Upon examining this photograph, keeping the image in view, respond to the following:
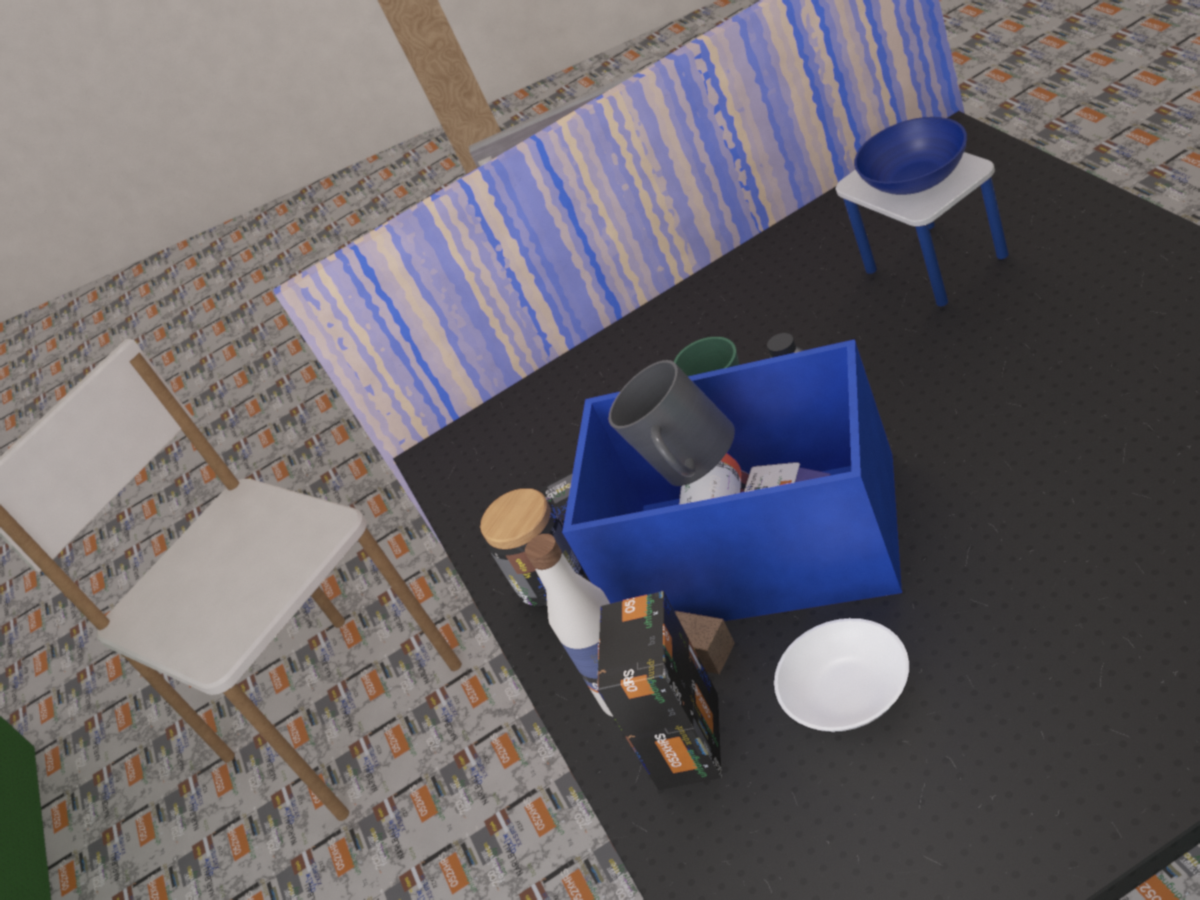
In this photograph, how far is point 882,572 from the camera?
134.1cm

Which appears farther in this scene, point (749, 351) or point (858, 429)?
point (749, 351)

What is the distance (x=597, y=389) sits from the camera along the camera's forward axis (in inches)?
70.46

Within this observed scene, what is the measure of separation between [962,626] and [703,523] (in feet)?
0.873

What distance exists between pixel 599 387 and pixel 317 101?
3.292m

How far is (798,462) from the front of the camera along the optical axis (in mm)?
1514

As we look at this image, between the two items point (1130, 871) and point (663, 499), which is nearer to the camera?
point (1130, 871)

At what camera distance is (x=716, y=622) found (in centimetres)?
136.6

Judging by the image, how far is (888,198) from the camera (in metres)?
1.620

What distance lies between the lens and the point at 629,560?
136.9 centimetres

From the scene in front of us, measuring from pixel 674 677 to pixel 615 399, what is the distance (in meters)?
0.338

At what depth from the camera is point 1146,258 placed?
62.10 inches

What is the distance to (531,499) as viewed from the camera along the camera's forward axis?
58.90 inches

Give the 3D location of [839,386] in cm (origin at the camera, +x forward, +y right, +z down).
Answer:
(143.2, 25.3, -6.7)

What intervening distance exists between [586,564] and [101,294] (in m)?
3.989

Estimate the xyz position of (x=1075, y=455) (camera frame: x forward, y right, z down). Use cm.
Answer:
(140.3, 49.1, 0.6)

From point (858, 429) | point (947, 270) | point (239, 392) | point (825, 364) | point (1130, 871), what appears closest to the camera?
point (1130, 871)

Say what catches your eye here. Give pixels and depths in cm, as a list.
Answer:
- bowl [841,674]: 130.9 cm
- mug [674,425]: 136.1 cm
